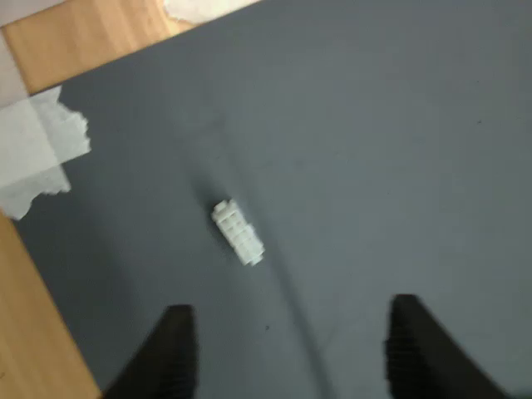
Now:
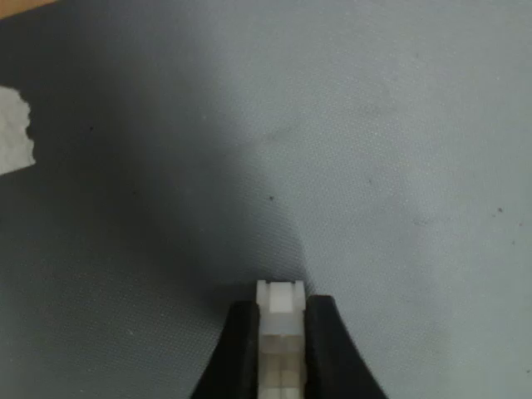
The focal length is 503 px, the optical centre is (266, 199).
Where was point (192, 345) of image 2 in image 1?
[191, 257]
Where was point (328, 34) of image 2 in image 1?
[247, 83]
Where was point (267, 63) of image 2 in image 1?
[218, 99]
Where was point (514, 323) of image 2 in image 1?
[364, 227]
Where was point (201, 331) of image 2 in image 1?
[195, 248]
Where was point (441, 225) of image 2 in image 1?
[317, 176]
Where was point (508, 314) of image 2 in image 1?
[360, 222]
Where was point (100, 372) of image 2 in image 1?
[139, 279]
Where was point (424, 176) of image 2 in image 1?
[304, 150]
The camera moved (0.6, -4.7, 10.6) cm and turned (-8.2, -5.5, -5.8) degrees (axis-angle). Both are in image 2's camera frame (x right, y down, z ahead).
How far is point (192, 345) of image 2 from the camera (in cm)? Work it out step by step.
In image 1: (191, 257)
Lens distortion: small
Corrected for the turn = (191, 257) rotated by (8.2, 5.5, 5.8) degrees = (238, 179)
Shift in y = 179 - 345 = -166 px
Pixels from centre = 179 - 199 = -20 px
Depth = (focal length · move down - pixels from centre · move ahead) / shift = (503 · (-4.7) - (-20) · 10.6) / (-166) = (-2364.1 - (-212)) / (-166) = -2152.1 / (-166) = 13.0 cm
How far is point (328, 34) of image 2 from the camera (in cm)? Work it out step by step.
In image 1: (247, 83)
Lens distortion: small
Corrected for the turn = (247, 83) rotated by (8.2, 5.5, 5.8) degrees = (312, 5)
Shift in y = 5 - 34 = -29 px
Pixels from centre = 5 - 199 = -194 px
Depth = (focal length · move down - pixels from centre · move ahead) / shift = (503 · (-4.7) - (-194) · 10.6) / (-29) = (-2364.1 - (-2056.4)) / (-29) = -307.7 / (-29) = 10.6 cm
